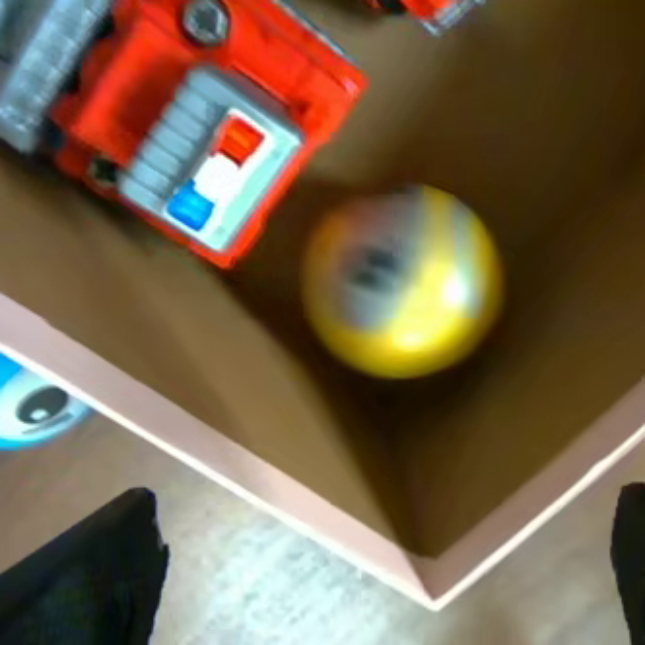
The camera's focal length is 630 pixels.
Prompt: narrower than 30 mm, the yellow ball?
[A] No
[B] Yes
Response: [A]

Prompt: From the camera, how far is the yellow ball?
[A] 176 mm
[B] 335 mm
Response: [A]

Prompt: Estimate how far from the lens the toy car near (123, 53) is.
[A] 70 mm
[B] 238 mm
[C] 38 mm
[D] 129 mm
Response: [D]

